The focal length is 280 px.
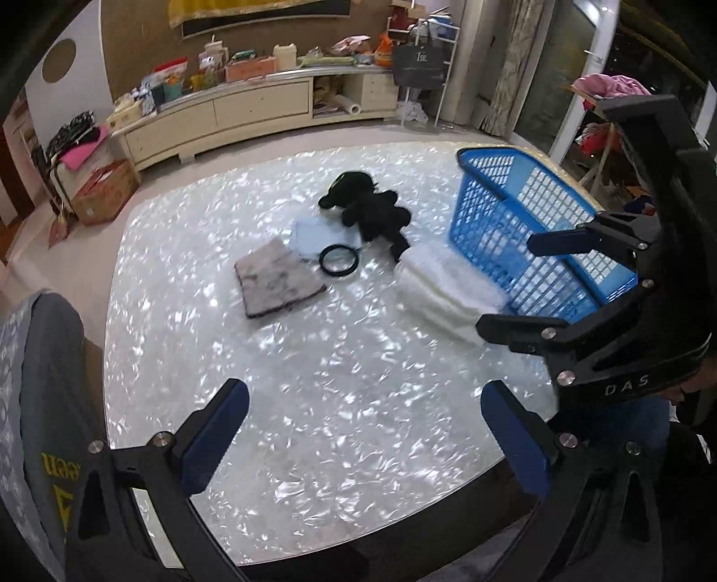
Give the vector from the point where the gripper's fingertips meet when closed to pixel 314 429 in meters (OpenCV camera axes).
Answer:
(-0.044, 0.085, 0.102)

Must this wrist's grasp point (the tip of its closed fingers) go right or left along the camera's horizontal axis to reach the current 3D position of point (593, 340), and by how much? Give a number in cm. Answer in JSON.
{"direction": "right", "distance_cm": 10.0}

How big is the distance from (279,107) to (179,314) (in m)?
1.49

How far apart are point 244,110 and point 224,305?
144.1 cm

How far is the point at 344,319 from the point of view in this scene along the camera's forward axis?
0.30 metres

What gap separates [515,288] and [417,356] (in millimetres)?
143

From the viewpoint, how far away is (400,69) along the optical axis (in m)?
1.21

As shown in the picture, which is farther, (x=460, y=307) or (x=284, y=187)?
(x=284, y=187)

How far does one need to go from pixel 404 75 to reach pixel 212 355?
177.9 centimetres

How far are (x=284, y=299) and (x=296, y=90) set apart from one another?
1.51 m

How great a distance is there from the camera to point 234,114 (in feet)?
3.73

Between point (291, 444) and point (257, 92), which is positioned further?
point (257, 92)

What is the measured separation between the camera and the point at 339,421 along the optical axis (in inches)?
9.41

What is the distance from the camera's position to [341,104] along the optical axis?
4.836ft

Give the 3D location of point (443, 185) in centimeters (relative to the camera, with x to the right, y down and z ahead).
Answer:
(15.0, -21.3, 46.4)

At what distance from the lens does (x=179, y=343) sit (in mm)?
259

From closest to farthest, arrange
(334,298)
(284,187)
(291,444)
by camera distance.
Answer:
(291,444)
(334,298)
(284,187)

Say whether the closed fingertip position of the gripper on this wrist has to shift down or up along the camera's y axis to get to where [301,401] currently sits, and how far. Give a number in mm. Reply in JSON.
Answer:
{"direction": "down", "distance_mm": 62}

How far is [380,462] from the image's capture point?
0.725 feet

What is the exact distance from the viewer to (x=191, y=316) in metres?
0.28

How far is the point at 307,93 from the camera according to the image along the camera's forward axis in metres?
1.24

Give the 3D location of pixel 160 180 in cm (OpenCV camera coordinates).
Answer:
(-113.3, -67.2, 111.7)

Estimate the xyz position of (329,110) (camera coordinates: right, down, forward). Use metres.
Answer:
(-0.211, -1.211, 1.441)

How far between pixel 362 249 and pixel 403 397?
19.3 centimetres

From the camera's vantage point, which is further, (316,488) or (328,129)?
(328,129)

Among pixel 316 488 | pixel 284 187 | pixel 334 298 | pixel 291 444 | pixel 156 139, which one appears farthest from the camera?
pixel 156 139

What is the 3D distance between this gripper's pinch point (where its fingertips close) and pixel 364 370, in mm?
143
